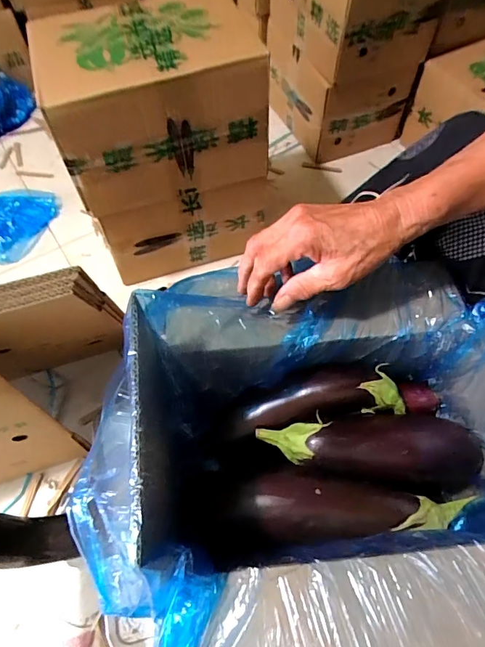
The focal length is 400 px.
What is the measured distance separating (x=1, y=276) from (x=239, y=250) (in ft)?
1.58

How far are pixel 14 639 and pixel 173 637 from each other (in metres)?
0.41

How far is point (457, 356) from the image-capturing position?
38.5cm

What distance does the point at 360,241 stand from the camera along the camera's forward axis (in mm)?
316

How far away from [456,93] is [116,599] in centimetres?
106.2

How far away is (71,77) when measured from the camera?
51.0 cm

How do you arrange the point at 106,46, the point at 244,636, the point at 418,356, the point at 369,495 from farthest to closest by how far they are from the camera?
1. the point at 106,46
2. the point at 418,356
3. the point at 369,495
4. the point at 244,636

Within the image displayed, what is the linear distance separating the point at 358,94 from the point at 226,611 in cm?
90.6

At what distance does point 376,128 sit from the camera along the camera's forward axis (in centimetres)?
93.1

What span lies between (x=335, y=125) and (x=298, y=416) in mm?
725

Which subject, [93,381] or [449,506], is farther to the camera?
[93,381]

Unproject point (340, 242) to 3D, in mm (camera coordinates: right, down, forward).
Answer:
(75, -62, 316)

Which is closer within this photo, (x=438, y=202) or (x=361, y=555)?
(x=361, y=555)

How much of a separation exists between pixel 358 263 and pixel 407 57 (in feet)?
2.33

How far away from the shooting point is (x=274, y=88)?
99.3cm

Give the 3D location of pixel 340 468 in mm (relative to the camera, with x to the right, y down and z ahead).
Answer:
(89, 131, 358)

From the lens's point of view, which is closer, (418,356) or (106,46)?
(418,356)

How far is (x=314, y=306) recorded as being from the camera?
0.37m

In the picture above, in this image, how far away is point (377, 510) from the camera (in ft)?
1.12

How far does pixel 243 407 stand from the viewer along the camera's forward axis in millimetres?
394

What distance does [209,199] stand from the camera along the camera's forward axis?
682 millimetres

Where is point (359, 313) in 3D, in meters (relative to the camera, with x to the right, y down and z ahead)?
(0.111, -0.009, 0.386)

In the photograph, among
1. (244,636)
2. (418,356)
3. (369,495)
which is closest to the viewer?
(244,636)
